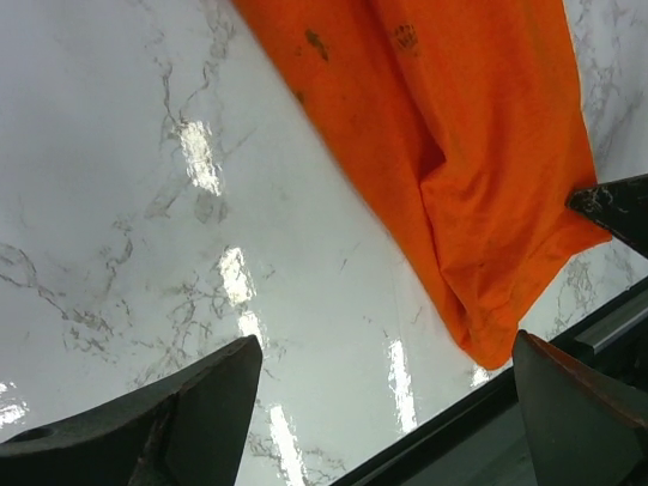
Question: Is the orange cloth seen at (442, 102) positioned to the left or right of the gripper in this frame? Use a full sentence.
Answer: The side of the gripper that the orange cloth is on is the right.

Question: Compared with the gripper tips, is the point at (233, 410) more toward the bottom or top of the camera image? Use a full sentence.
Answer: The point at (233, 410) is nearer the bottom of the camera image than the gripper tips.

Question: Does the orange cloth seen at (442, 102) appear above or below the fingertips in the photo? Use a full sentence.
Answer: In the photo, the orange cloth seen at (442, 102) is above the fingertips.

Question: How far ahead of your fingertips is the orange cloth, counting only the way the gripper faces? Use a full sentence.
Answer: In the pointing direction, the distance still to close between the jaws and the orange cloth is 11.9 cm.

